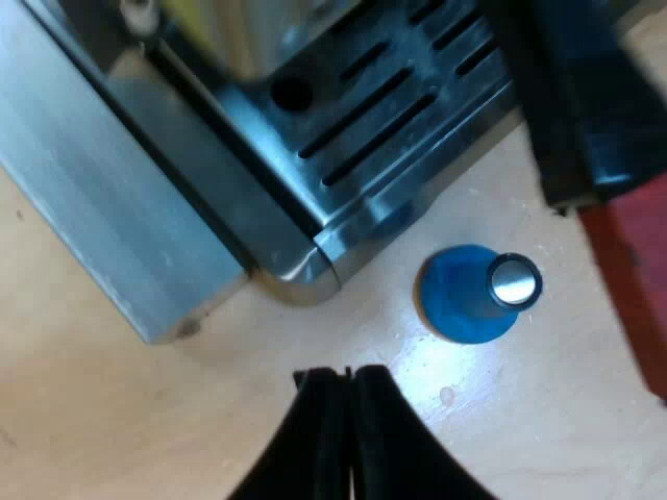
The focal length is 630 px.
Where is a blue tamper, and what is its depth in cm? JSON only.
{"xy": [471, 297], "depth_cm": 28.0}
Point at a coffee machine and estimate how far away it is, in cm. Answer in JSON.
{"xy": [302, 266], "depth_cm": 27.0}
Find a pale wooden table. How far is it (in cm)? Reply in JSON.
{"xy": [125, 417], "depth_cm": 31.0}
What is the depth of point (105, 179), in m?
0.272
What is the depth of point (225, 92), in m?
0.273
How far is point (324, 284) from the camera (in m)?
0.286
